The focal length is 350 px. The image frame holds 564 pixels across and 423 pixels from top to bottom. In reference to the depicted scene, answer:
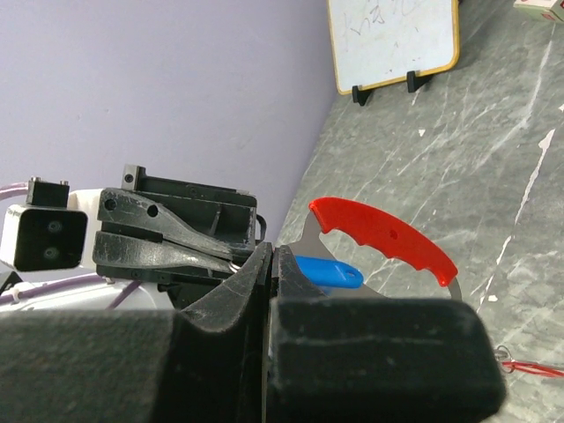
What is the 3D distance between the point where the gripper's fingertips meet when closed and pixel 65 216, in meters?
0.168

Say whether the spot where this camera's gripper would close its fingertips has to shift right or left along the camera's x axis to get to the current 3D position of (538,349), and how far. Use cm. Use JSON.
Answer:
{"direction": "right", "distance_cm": 21.0}

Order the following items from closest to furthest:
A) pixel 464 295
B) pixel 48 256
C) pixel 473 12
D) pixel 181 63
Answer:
pixel 48 256, pixel 464 295, pixel 473 12, pixel 181 63

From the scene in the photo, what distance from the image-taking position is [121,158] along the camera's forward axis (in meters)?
0.669

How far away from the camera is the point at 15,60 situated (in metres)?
0.576

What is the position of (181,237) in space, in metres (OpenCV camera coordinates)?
(-0.060, 0.016, 0.194)

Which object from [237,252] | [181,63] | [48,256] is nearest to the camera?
[237,252]

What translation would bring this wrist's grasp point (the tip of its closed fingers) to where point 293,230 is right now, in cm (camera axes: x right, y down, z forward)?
(1.4, 2.9, 59.2)

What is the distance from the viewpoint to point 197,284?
24.9 cm

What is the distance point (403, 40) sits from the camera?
523 millimetres

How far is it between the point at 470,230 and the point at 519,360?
136mm

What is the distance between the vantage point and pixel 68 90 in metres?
0.615

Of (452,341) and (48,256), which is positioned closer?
(452,341)

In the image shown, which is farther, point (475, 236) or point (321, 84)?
point (321, 84)

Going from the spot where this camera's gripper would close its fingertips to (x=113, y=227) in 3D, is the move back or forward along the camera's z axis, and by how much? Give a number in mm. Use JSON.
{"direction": "forward", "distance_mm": 72}

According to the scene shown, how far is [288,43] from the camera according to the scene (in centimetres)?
76.1

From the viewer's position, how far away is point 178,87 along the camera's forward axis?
689 mm

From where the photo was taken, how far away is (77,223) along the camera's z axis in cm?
23.7

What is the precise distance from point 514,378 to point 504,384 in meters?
0.338

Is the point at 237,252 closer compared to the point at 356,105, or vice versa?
the point at 237,252

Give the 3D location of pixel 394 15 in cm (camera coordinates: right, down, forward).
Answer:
(16.2, -29.6, 52.6)

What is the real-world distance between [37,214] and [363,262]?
0.407 metres

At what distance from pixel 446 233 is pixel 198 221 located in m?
0.299

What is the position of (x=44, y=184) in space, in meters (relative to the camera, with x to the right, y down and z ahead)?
(-0.163, -0.016, 0.229)

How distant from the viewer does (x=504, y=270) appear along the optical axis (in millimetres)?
330

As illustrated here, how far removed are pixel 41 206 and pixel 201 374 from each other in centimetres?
24.5

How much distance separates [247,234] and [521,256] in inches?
10.45
